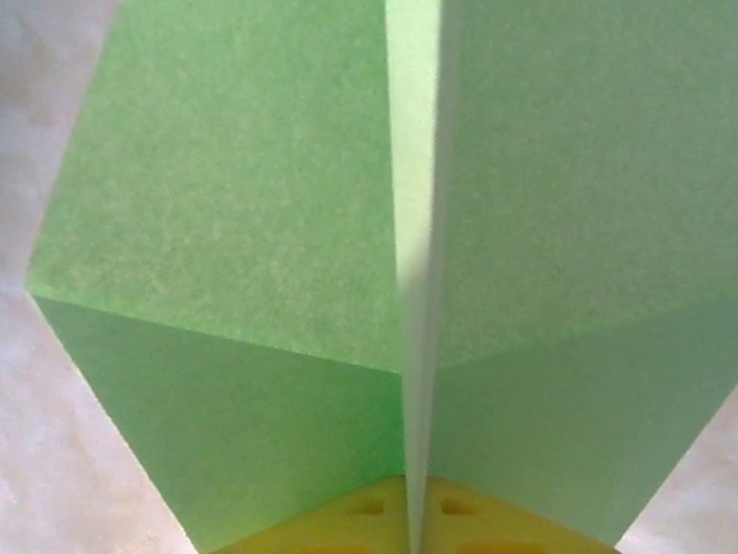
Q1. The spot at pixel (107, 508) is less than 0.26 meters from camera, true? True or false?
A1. true

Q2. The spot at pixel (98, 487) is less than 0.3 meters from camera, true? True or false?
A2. true

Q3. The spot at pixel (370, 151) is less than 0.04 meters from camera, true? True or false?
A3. false

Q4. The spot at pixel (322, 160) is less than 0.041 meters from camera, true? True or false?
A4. false

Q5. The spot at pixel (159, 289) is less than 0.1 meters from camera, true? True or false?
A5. true

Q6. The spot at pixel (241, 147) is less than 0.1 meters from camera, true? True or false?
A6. true

